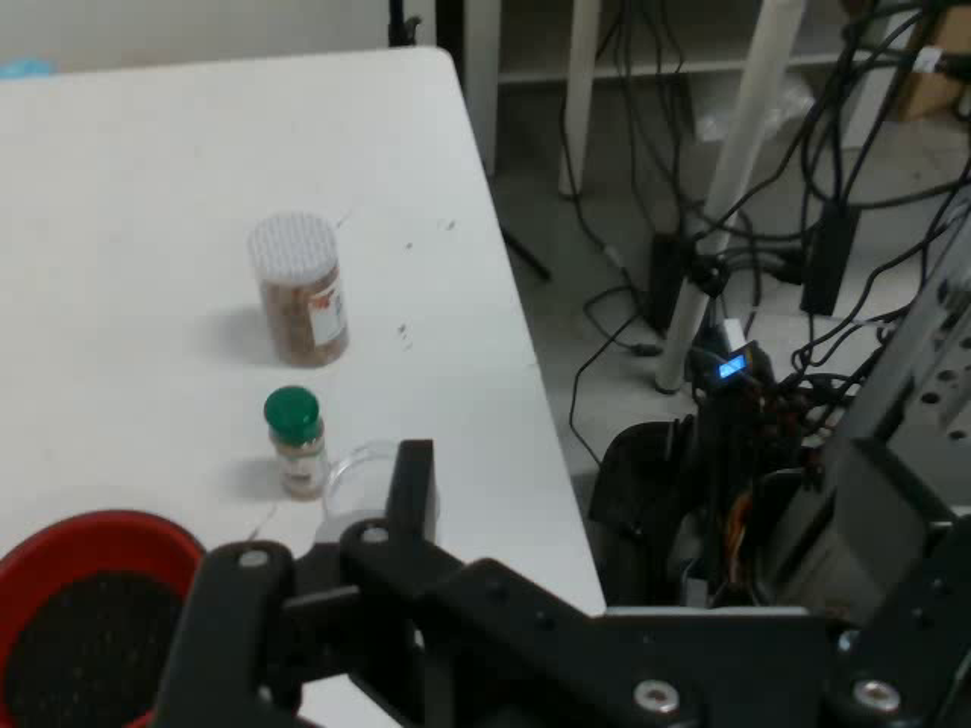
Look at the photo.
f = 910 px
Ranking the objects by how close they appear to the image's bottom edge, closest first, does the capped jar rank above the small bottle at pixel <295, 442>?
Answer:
no
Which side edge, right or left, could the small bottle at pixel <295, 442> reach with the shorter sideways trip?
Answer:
left
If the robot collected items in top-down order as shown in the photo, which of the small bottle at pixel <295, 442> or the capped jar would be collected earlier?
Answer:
the capped jar
